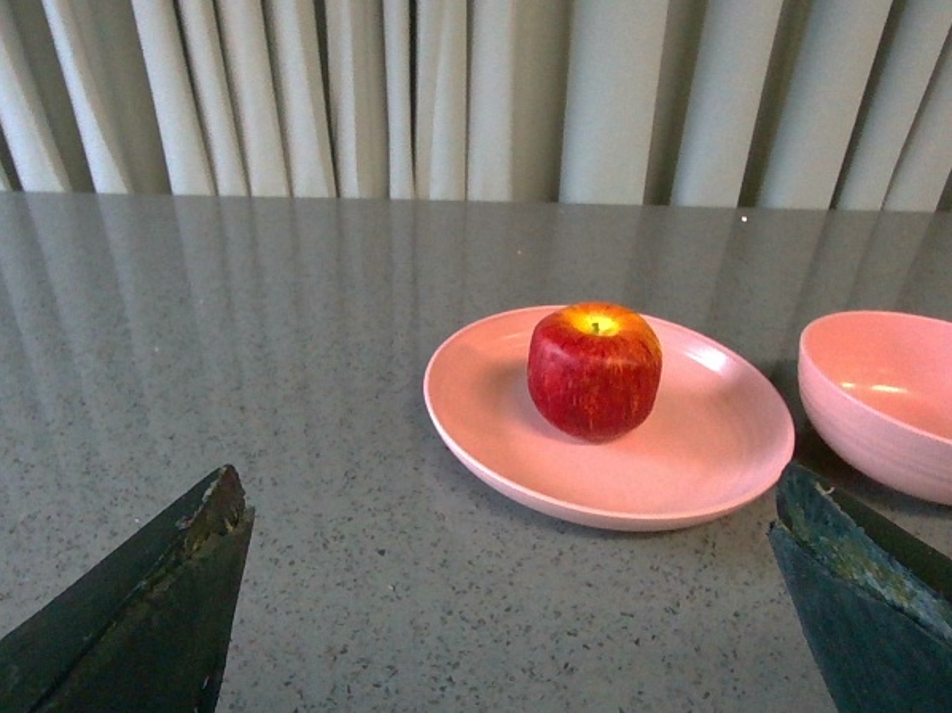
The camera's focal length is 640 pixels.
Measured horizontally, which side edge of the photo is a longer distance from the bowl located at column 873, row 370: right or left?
left
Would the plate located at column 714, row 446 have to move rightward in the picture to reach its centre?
no
